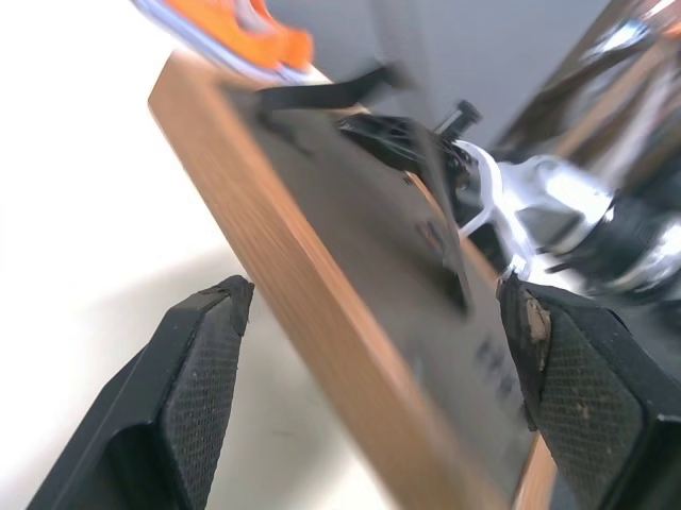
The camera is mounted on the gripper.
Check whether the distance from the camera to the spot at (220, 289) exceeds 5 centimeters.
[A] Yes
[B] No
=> [A] Yes
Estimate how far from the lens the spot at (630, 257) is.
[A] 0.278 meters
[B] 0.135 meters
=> [A] 0.278 meters
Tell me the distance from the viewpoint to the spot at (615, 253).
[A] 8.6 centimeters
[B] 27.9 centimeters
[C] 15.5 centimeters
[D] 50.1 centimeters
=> [B] 27.9 centimeters
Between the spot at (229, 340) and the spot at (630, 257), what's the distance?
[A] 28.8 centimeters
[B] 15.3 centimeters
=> [A] 28.8 centimeters
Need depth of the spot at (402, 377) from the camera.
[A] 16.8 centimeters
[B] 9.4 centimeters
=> [B] 9.4 centimeters
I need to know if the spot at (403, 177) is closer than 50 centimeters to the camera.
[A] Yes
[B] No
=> [A] Yes
